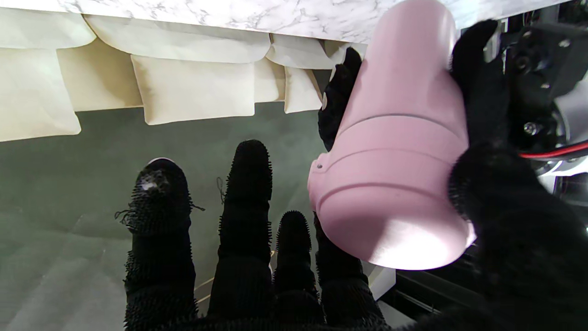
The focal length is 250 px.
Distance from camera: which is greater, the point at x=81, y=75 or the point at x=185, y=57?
the point at x=185, y=57
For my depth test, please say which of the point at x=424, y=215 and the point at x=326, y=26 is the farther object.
the point at x=326, y=26
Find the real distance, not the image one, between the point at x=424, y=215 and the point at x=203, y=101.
about 65.3 cm
